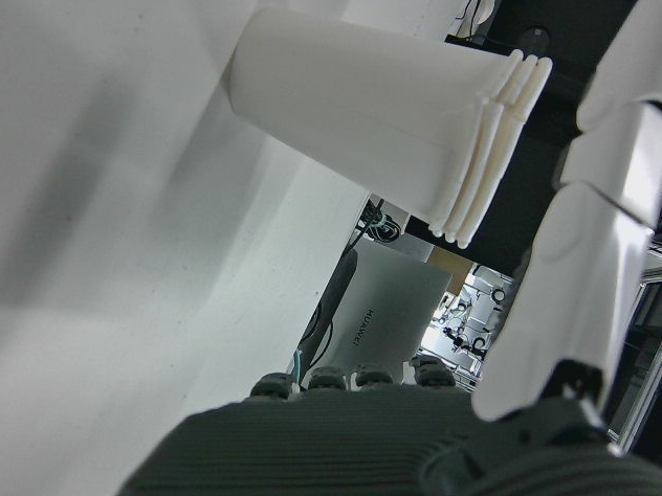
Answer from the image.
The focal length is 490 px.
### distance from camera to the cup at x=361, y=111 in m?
0.182 metres

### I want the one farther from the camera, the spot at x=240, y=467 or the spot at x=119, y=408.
The spot at x=119, y=408

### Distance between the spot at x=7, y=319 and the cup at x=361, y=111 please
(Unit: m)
0.139 metres

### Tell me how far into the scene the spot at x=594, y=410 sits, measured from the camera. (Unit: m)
0.073 metres

